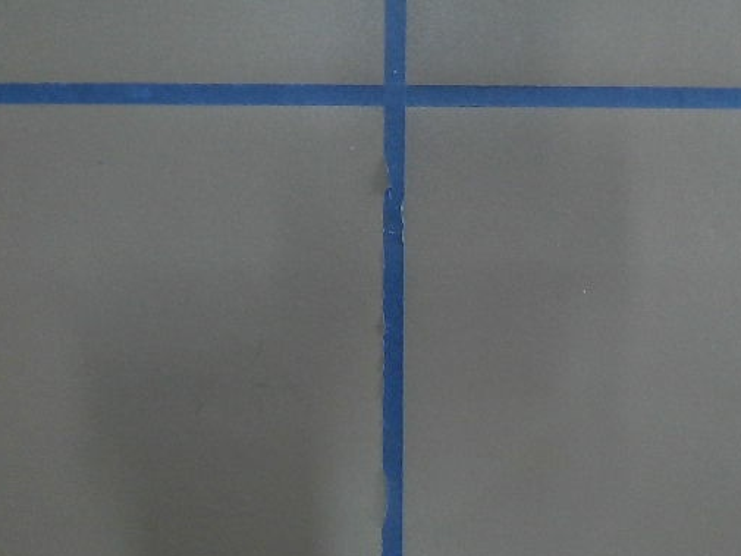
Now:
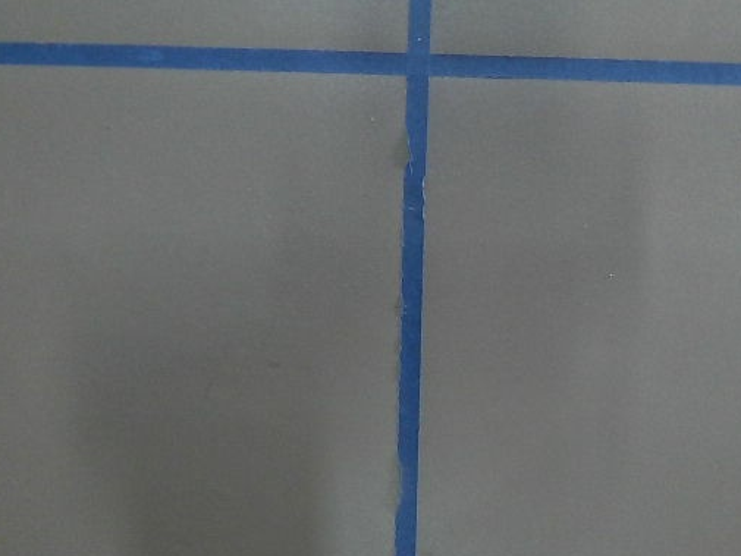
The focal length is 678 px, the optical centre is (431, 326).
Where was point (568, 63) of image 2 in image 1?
[538, 91]
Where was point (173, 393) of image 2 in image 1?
[166, 414]
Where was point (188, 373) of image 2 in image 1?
[180, 394]
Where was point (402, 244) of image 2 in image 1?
[383, 266]
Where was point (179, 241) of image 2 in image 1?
[170, 268]
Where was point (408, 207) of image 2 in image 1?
[388, 231]
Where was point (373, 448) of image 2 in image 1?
[359, 463]
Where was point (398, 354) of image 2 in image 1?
[381, 372]
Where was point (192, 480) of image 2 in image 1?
[186, 498]
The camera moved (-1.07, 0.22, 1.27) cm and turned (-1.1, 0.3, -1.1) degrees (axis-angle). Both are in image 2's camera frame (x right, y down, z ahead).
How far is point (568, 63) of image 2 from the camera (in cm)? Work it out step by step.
Match in image 1: (538, 91)
Lens distortion: small
With the camera's turn undone = (538, 91) rotated by (1.1, -0.3, 1.1) degrees = (540, 79)
Shift in x = 540 - 568 = -28 px
Pixels from centre = 540 - 431 = 109 px
Depth = (focal length × move right - pixels from centre × move ahead) / shift = (678 × (-1.07) - 109 × 1.27) / (-28) = (-725.46 - 138.43) / (-28) = -863.89 / (-28) = 30.9 cm
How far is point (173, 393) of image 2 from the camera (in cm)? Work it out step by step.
Match in image 1: (166, 414)
Lens distortion: small
With the camera's turn undone = (166, 414) rotated by (1.1, -0.3, 1.1) degrees = (161, 396)
Shift in x = 161 - 173 = -12 px
Pixels from centre = 161 - 431 = -270 px
Depth = (focal length × move right - pixels from centre × move ahead) / shift = (678 × (-1.07) - (-270) × 1.27) / (-12) = (-725.46 - (-342.9)) / (-12) = -382.56 / (-12) = 31.9 cm
